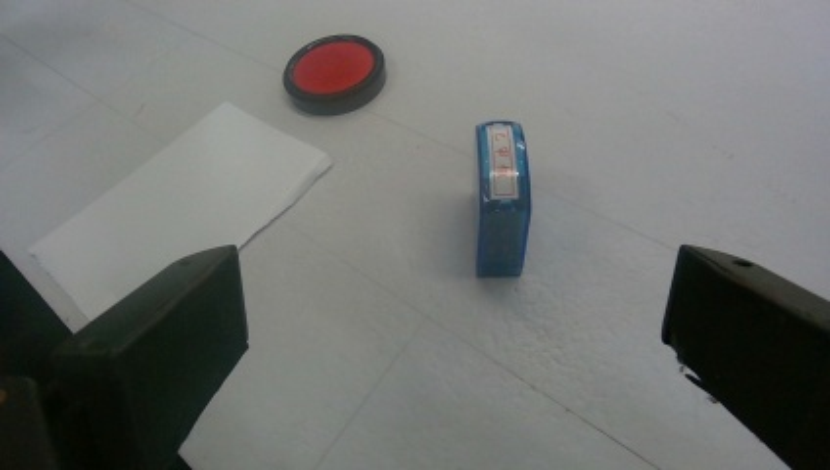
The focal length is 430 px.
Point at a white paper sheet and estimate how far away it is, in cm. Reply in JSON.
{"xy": [186, 208], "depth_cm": 24.9}
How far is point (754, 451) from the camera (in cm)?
15.4
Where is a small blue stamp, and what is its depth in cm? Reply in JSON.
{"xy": [502, 196], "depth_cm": 15.9}
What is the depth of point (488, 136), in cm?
17.4
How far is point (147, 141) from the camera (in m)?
0.28
